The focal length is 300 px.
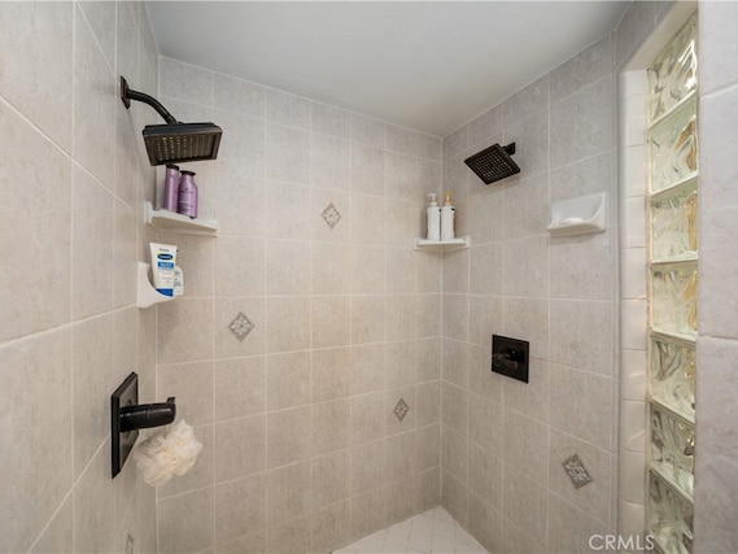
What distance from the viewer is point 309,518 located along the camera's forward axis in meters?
1.45

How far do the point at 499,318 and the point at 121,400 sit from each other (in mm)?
1451

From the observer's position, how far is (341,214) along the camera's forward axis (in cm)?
154

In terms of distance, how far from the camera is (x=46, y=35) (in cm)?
40

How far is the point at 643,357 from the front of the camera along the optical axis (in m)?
0.99

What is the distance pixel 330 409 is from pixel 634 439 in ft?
3.84

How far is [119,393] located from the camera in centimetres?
68

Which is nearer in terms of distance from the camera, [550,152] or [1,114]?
[1,114]

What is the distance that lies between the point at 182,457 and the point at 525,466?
1.37 metres

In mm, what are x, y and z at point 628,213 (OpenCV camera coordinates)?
(842, -208, 1010)

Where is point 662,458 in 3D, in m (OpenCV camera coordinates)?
(0.88, 0.55, 0.94)

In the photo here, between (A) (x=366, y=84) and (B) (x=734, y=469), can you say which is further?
(A) (x=366, y=84)

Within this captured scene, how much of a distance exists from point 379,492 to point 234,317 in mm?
1213

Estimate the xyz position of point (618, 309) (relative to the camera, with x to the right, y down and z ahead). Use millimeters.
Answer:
(848, 110, 1059)

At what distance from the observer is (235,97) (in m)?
1.30

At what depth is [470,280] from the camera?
166cm

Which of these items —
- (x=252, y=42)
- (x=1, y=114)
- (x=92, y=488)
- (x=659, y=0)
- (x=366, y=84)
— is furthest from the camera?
(x=366, y=84)

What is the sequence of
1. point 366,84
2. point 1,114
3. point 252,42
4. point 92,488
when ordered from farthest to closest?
point 366,84 > point 252,42 > point 92,488 > point 1,114

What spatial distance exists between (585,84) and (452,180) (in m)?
0.73

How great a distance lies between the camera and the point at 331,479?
4.93 ft

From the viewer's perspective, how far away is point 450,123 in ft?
5.60

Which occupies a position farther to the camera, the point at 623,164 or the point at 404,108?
the point at 404,108

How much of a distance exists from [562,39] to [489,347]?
4.23 ft
